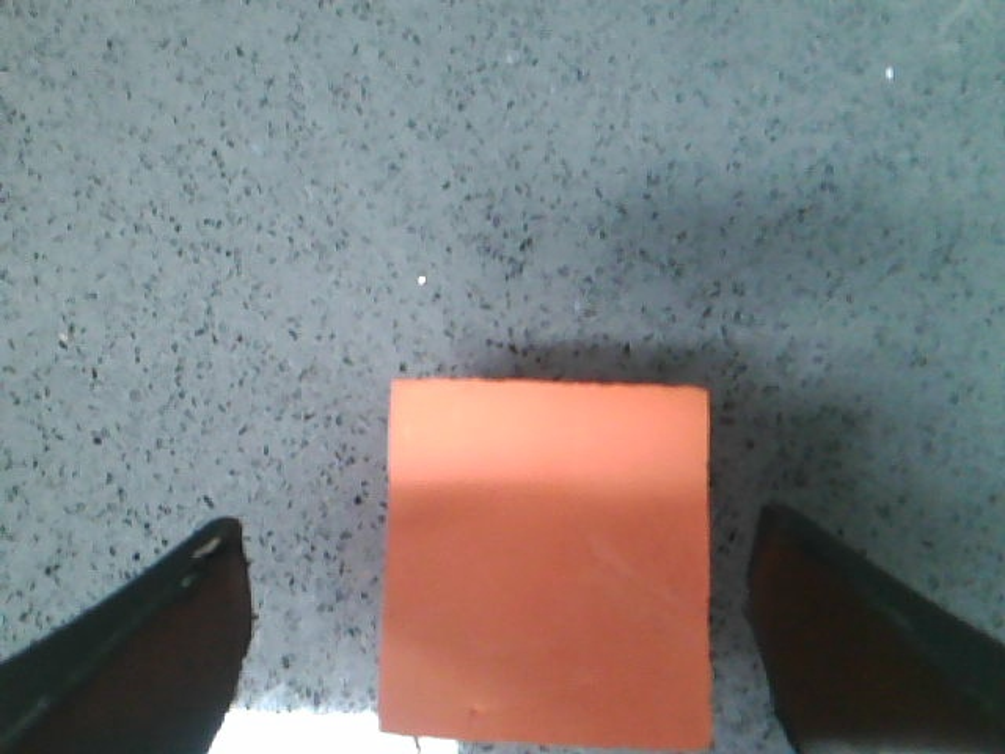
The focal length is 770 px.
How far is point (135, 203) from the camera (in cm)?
22.0
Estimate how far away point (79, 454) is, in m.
0.206
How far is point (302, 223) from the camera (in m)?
0.219
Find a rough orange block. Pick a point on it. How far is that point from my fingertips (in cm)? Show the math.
Where the fingertips would meet: pixel (517, 571), depth ≈ 11.7 cm
Rough orange block: pixel (545, 580), depth ≈ 14.0 cm
Ahead = object depth - fingertip depth = 14.0 - 11.7 = 2.3 cm
Right of the fingertips ≈ 0.6 cm
Down from the fingertips ≈ 0.8 cm
Straight-line distance = sqrt(ahead^2 + right^2 + down^2) = sqrt(2.3^2 + 0.6^2 + 0.8^2) = 2.5 cm
